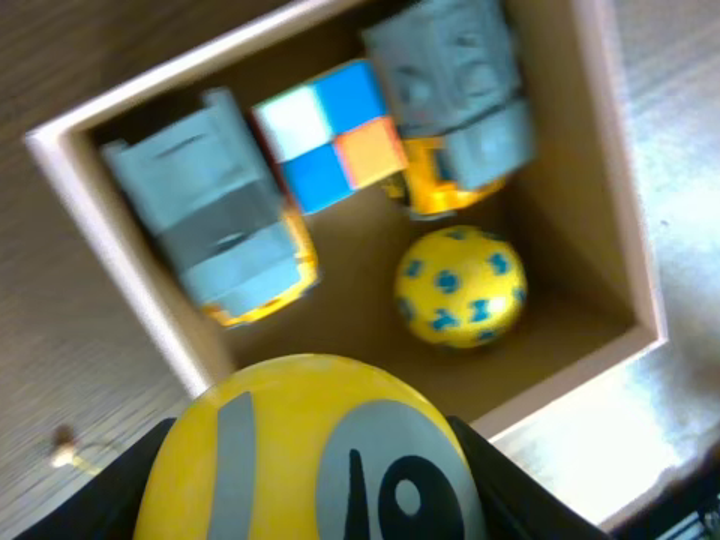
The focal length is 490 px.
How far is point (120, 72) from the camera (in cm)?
22.8
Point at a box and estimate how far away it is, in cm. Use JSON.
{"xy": [564, 212], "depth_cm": 23.4}
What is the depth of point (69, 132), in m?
0.15
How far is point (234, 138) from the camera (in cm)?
18.5
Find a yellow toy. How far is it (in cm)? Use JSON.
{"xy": [461, 284], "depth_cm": 23.2}
